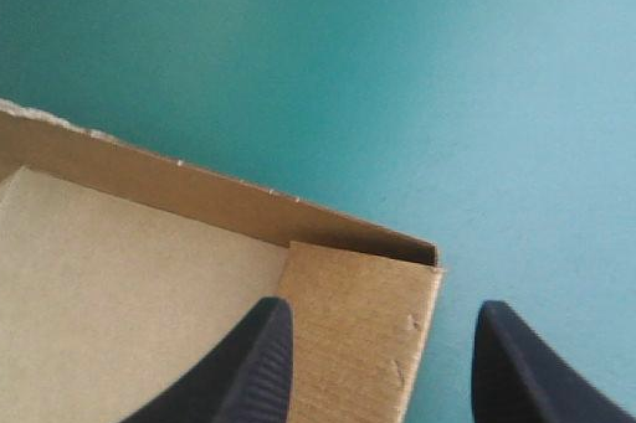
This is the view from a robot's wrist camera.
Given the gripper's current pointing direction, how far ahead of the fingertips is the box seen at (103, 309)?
Estimated 20.8 cm.
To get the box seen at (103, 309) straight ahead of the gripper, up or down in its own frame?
Go down.
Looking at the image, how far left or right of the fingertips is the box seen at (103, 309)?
16.1 cm left, roughly.
